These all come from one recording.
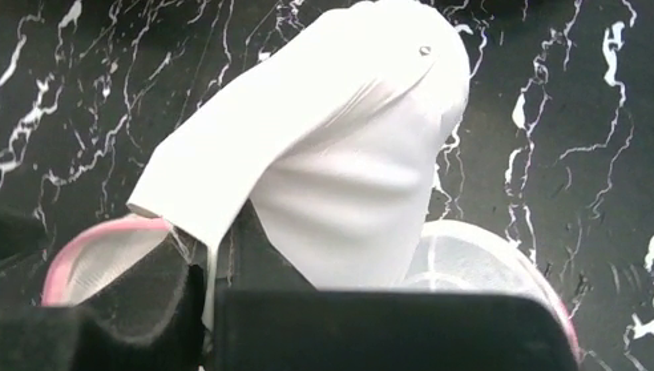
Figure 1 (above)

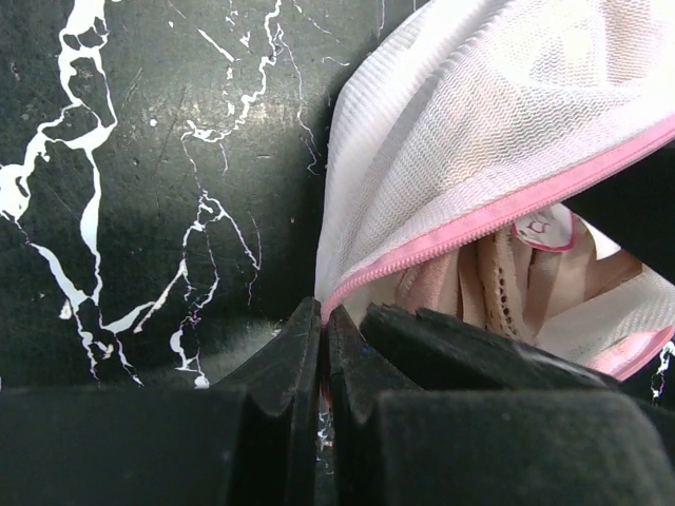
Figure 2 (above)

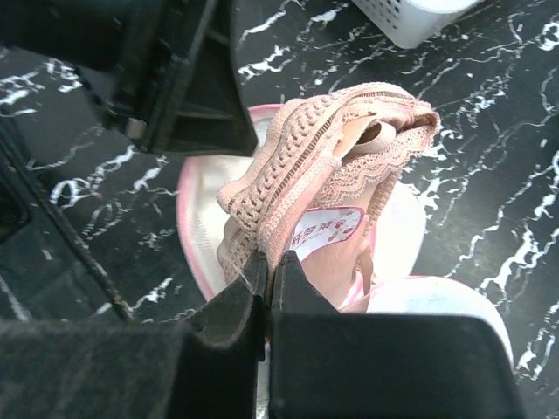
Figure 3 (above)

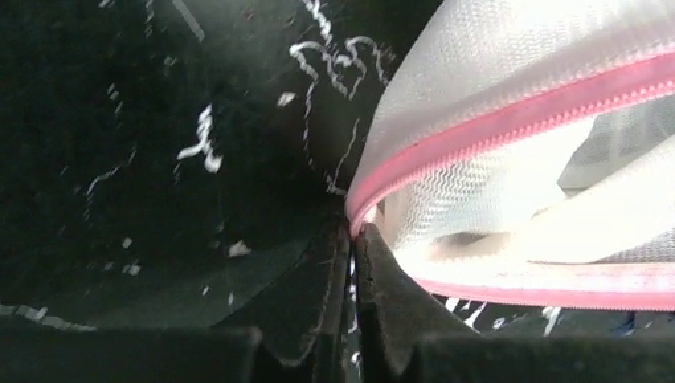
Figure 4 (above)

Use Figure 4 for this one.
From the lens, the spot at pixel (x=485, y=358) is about 3.3 centimeters away.
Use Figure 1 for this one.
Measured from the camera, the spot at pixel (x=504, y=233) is 41.3 centimeters away.
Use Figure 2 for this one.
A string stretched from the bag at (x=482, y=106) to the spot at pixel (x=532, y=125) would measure 1.3 centimeters.
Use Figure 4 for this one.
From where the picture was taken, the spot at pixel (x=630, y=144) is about 16.1 centimeters away.
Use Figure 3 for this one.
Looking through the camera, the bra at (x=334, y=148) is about 12.5 centimeters away.
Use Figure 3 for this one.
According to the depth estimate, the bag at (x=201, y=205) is 27.8 centimeters from the camera.
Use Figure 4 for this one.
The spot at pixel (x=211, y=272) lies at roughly 14.7 centimeters from the camera.
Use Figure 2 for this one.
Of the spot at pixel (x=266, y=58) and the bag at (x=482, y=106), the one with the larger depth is the spot at pixel (x=266, y=58).
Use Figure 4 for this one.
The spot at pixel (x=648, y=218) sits 16.5 centimeters from the camera.
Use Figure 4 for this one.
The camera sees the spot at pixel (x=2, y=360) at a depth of 3.4 centimeters.
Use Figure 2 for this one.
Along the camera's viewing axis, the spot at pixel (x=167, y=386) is 19.7 centimeters out.
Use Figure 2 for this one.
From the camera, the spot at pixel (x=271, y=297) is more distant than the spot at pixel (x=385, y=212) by 7.9 centimeters.
